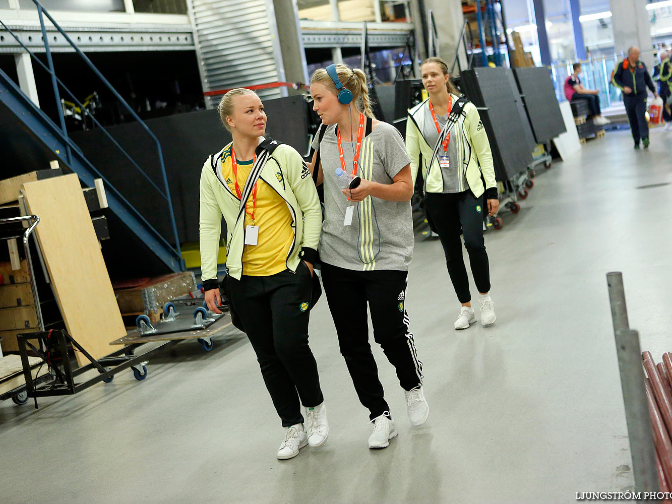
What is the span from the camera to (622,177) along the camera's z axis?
10303 mm

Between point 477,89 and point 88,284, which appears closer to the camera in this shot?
point 88,284

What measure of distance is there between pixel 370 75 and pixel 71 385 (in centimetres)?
641

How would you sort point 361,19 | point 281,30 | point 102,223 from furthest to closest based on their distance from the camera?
point 361,19
point 281,30
point 102,223

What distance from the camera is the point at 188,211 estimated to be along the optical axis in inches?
319

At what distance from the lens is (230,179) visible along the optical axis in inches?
121

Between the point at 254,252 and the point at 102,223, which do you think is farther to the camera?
the point at 102,223

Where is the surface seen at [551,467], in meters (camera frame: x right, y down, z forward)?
(0.87, 0.87, 2.73)

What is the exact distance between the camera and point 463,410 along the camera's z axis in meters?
3.47

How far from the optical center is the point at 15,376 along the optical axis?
4.63 meters

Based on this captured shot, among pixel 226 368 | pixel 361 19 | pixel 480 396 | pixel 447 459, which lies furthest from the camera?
pixel 361 19

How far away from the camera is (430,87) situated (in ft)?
14.9

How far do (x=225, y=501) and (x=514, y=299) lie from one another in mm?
3120

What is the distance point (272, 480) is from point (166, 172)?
5707mm

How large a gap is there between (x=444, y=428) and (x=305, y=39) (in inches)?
374

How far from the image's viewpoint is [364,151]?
9.75 feet

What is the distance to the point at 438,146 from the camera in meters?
4.57

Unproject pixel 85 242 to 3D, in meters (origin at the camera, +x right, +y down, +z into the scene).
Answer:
(-2.14, -0.08, 5.86)

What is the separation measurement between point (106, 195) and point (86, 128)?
3.63m

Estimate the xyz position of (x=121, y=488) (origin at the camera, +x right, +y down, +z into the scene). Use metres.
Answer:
(-1.04, 1.15, 3.33)

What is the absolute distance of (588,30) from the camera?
3087cm

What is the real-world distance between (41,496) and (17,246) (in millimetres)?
3067
